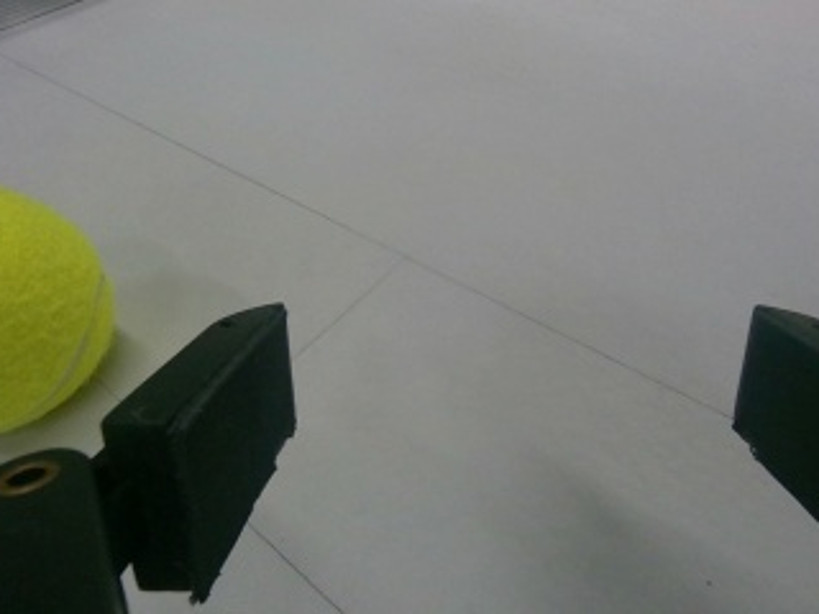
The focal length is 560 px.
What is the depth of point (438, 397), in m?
0.156
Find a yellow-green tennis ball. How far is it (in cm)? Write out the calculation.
Pixel: (16, 290)
Opposite edges: (17, 195), (17, 425)
Size in pixels = 425 − 195 = 230 px
Actual size ≈ 5.9 cm
Distance = focal length × actual size ÷ size in pixels = 560 × 5.9 ÷ 230 = 14.4 cm
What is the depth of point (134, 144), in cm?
25.8
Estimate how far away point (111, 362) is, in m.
0.173
